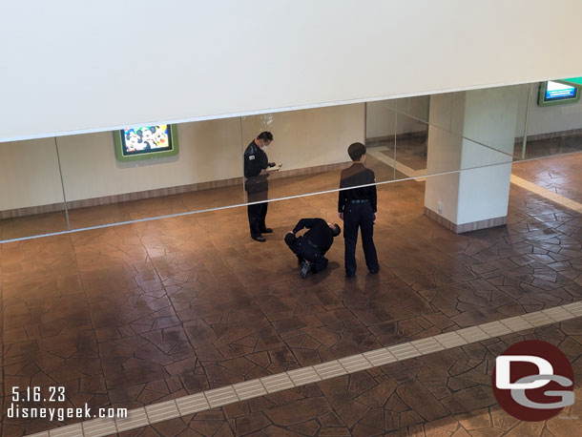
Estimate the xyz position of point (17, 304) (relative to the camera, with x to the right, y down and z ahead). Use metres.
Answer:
(-3.87, 1.22, 8.46)

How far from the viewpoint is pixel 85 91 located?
4312mm

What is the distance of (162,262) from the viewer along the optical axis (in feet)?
31.5

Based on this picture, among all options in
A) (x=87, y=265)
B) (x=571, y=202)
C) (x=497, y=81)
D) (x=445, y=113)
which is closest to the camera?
(x=497, y=81)

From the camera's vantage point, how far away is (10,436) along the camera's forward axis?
19.5 feet

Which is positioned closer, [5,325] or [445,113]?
[445,113]

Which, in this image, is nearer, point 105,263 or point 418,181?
point 105,263

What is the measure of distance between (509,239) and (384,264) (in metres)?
2.43

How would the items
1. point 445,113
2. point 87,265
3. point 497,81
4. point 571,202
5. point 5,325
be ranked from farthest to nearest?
point 571,202
point 87,265
point 5,325
point 445,113
point 497,81

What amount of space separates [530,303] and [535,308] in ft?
0.45

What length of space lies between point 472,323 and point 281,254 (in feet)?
11.0

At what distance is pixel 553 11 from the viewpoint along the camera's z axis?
5.46 metres

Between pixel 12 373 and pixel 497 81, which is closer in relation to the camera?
pixel 497 81

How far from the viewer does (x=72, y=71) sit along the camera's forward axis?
4230mm

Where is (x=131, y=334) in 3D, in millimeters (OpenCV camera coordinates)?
(-2061, 1495, 7699)

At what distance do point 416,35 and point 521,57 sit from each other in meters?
1.14

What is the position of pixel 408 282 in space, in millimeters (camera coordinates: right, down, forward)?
(1730, 946, 8766)

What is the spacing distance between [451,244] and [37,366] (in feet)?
21.5

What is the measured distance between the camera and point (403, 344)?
24.0ft

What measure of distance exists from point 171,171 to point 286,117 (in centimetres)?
128

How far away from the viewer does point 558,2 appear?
214 inches

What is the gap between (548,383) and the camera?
651 cm

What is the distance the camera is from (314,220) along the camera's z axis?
29.5ft
